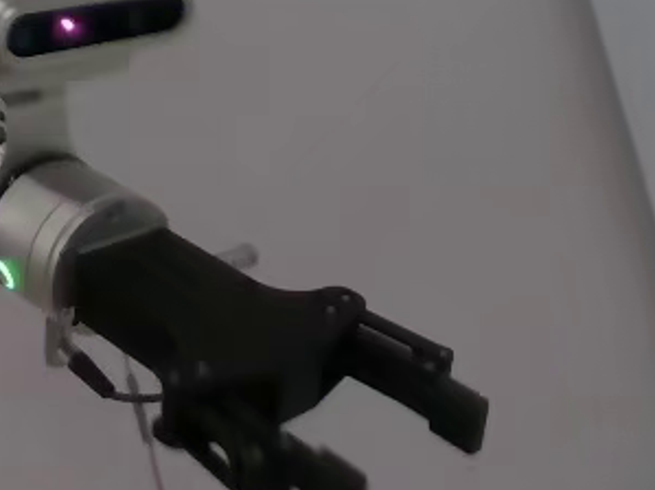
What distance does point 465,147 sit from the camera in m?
0.868

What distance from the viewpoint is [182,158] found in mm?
816

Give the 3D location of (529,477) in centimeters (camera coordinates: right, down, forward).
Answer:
(13.1, 15.1, 88.3)

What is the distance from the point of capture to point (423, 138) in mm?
860

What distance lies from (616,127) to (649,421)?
0.651 feet

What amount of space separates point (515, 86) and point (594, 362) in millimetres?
191

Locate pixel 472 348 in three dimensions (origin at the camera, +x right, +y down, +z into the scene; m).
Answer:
(0.094, 0.067, 0.869)

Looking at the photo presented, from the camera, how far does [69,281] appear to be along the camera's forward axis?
479 millimetres

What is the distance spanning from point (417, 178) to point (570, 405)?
18.4 centimetres

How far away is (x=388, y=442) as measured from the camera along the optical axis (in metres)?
0.851

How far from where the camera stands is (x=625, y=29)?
85.2 centimetres

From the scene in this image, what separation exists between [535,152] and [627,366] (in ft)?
0.517

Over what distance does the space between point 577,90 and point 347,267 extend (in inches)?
7.94

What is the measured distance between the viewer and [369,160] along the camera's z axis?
85.0cm

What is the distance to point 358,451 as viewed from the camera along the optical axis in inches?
33.29

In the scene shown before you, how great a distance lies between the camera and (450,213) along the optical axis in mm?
866

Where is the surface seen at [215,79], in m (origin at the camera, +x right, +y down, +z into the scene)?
(-0.070, -0.103, 0.820)
